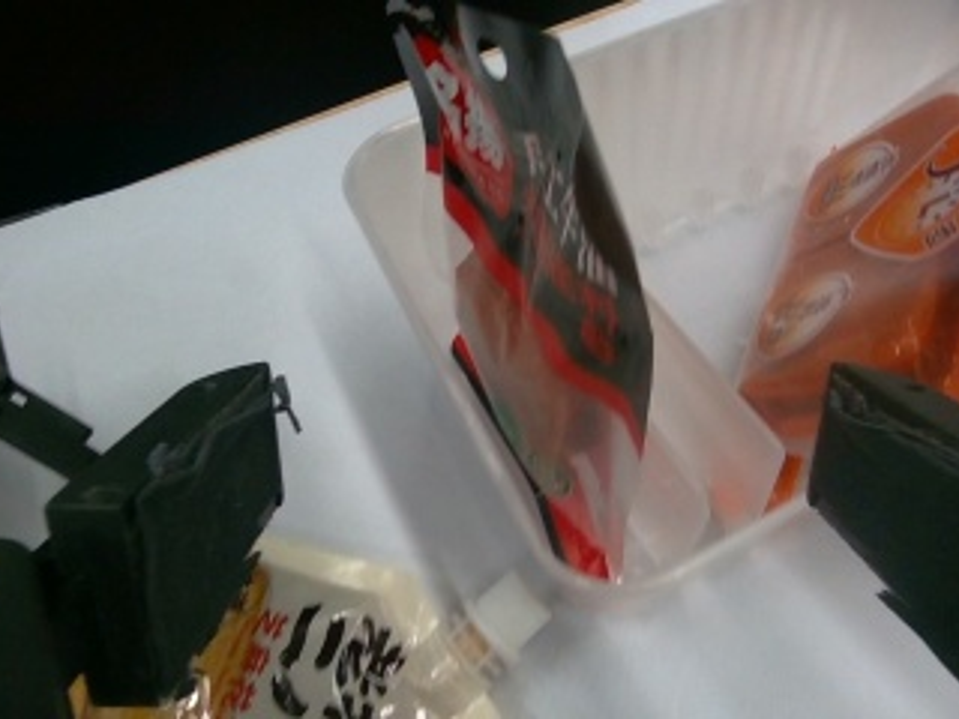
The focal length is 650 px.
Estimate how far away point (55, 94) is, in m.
0.74
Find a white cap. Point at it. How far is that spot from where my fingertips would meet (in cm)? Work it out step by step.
Where the fingertips would meet: pixel (541, 396), depth ≈ 11.2 cm
White cap: pixel (507, 612), depth ≈ 17.7 cm
Forward = object depth - fingertip depth = 17.7 - 11.2 = 6.5 cm
Right of the fingertips ≈ -0.4 cm
Down from the fingertips ≈ 6.3 cm
Distance = √(forward² + right² + down²) = √(6.5² + (-0.4)² + 6.3²) = 9.1 cm
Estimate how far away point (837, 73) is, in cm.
26.4
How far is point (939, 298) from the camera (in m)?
0.16
